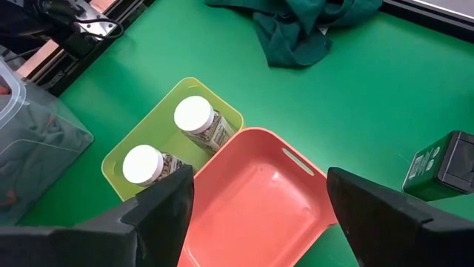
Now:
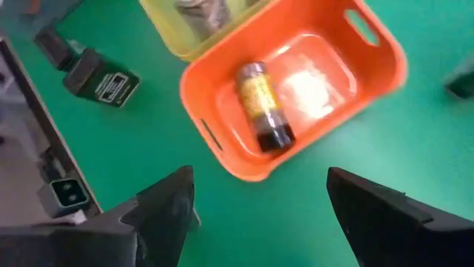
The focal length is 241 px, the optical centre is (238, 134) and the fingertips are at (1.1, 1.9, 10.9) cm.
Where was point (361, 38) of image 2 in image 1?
[303, 169]
